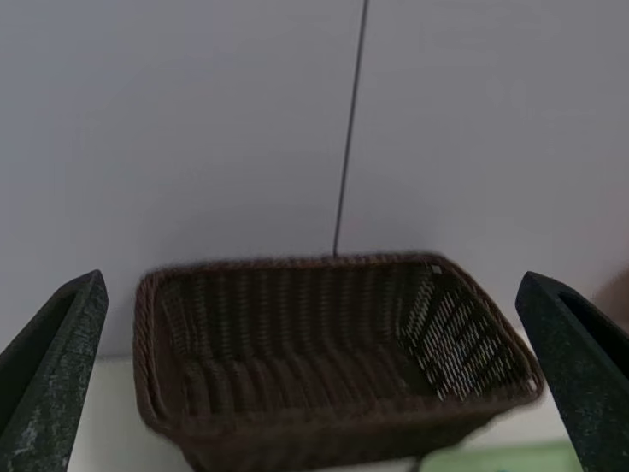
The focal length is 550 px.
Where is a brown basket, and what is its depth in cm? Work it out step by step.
Location: (322, 362)
Edge pixels: (326, 258), (347, 464)
Size in the image = sqrt((347 - 326)^2 + (464 - 258)^2) = 207 px
Actual size: about 18.5 cm
Depth = focal length * actual size / size in the image = 550 * 18.5 / 207 = 49.2 cm
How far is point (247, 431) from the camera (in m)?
0.364
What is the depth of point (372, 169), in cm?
48.5
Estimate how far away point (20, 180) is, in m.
0.445
